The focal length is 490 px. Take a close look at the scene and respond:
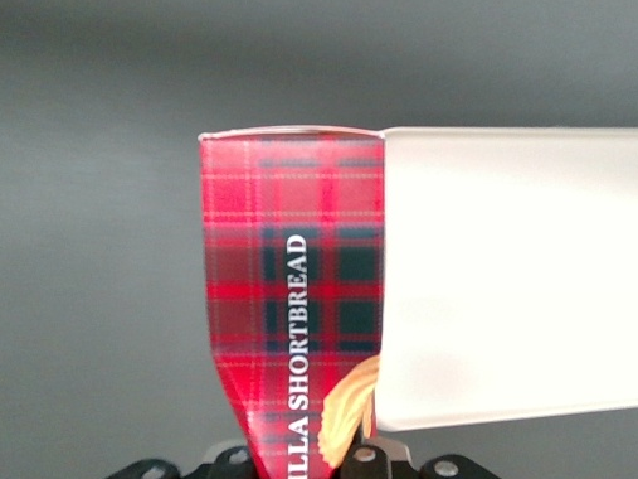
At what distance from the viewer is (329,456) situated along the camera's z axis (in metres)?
0.11

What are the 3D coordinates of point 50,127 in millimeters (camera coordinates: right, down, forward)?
(-209, -87, 395)

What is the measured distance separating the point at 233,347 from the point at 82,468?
0.38 metres

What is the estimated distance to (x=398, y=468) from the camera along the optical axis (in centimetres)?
11.6

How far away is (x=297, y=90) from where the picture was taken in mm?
417

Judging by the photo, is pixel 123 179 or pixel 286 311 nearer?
pixel 286 311

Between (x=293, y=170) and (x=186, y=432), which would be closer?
(x=293, y=170)

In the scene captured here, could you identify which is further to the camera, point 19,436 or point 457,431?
point 457,431

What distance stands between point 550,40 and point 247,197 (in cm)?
44.5

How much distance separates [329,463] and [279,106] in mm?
348

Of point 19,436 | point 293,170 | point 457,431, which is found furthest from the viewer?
point 457,431

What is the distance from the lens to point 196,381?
415 mm

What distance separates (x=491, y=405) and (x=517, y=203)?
19.1cm

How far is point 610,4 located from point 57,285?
54.9 centimetres

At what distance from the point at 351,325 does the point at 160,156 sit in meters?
0.34

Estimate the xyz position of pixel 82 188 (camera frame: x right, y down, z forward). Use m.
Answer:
(-0.188, -0.040, 0.399)

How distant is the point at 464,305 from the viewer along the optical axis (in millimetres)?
441

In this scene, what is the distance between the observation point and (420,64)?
42.9 cm

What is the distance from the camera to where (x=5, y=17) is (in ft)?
1.28

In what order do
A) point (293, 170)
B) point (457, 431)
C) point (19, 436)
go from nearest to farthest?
point (293, 170) < point (19, 436) < point (457, 431)

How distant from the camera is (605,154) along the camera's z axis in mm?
453

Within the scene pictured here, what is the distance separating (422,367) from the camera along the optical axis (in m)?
0.44

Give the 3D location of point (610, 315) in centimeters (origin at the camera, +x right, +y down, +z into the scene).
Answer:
(28.8, 7.5, 46.1)
